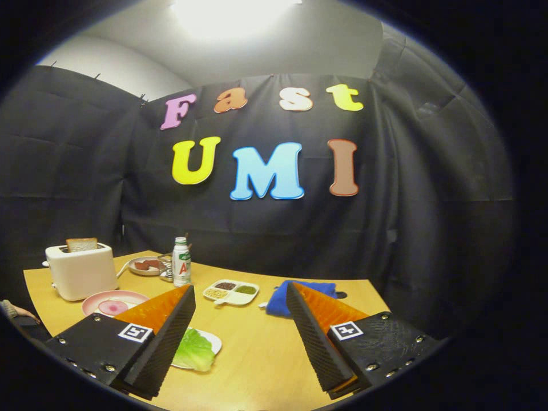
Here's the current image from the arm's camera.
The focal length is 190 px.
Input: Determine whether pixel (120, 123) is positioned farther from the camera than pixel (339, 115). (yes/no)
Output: yes
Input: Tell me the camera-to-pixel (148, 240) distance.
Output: roughly 29.9 inches
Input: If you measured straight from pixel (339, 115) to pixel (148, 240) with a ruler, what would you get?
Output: roughly 41.8 inches
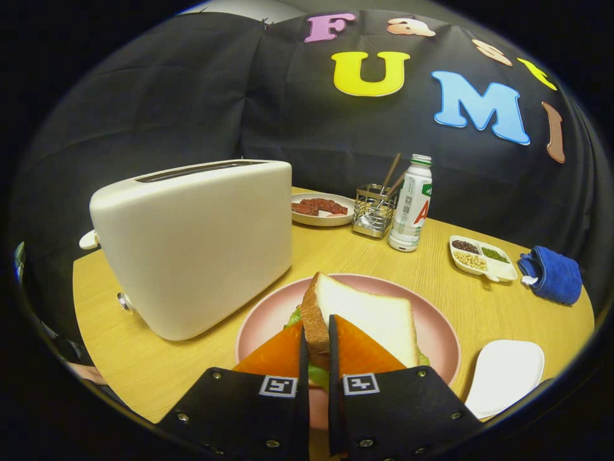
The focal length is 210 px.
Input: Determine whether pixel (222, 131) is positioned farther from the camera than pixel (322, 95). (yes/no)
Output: yes
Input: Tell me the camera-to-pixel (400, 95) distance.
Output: roughly 21.4 inches
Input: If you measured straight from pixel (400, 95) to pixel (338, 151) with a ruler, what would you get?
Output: roughly 14.2 inches
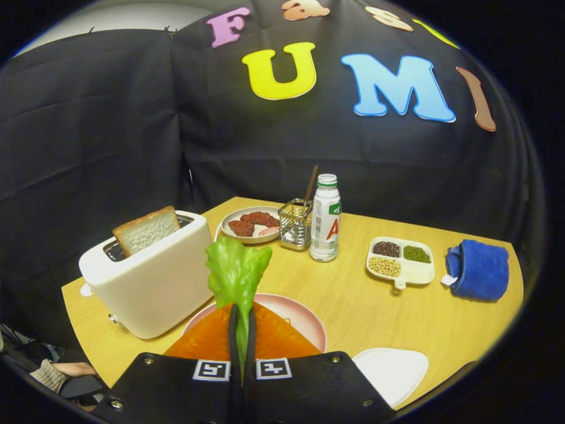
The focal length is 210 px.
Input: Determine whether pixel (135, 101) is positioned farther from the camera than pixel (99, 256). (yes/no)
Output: yes
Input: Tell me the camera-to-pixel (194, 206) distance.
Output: roughly 45.6 inches
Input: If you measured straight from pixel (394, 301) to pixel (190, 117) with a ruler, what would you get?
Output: roughly 46.6 inches
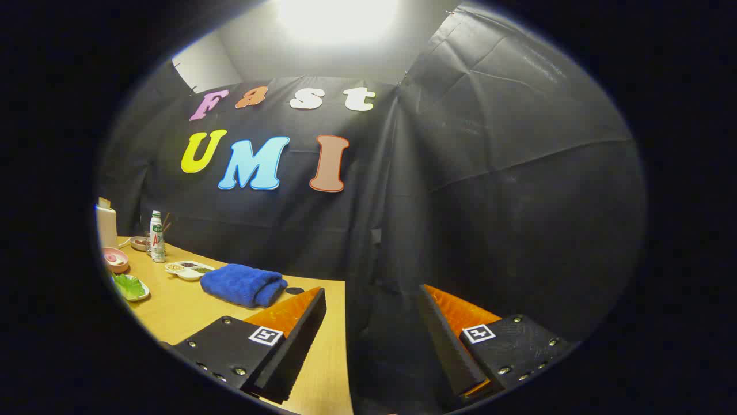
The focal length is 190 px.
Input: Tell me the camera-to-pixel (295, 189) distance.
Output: roughly 25.5 inches
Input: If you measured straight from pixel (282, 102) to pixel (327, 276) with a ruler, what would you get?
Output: roughly 34.6 inches
